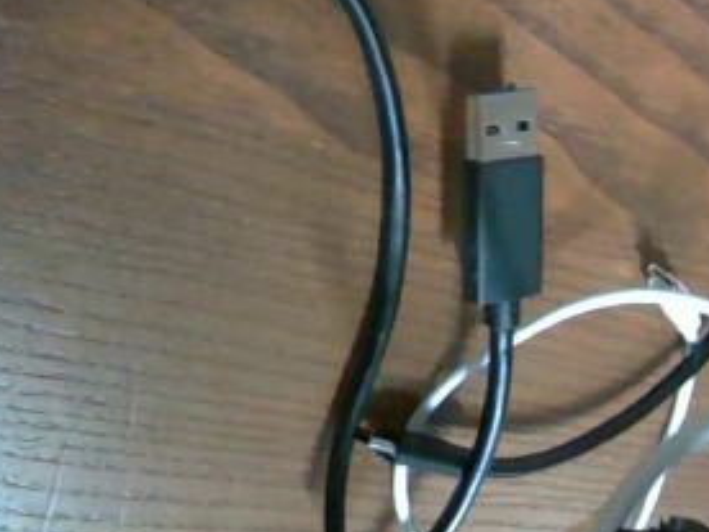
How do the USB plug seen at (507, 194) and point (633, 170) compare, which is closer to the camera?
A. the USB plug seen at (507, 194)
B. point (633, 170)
A
